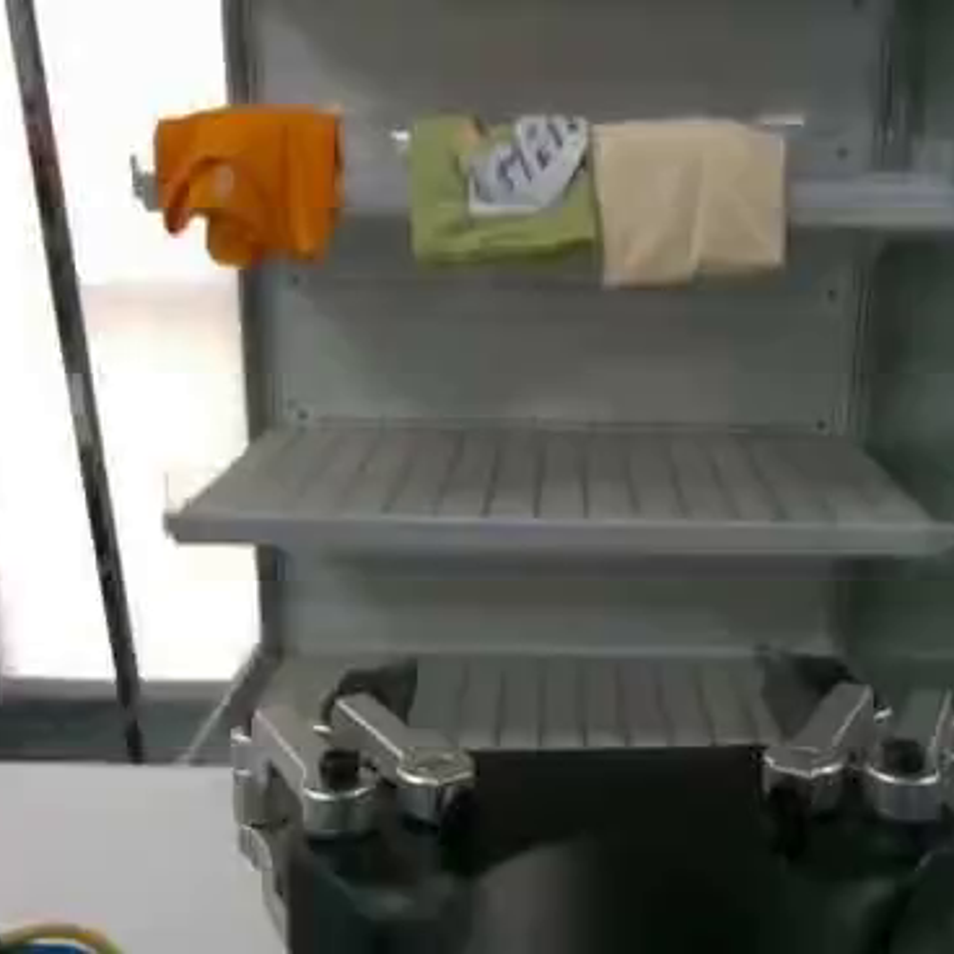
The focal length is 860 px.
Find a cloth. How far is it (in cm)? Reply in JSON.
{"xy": [247, 167], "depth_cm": 84.6}
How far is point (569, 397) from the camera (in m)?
1.315
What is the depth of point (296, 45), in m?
1.193
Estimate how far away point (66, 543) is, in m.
1.658
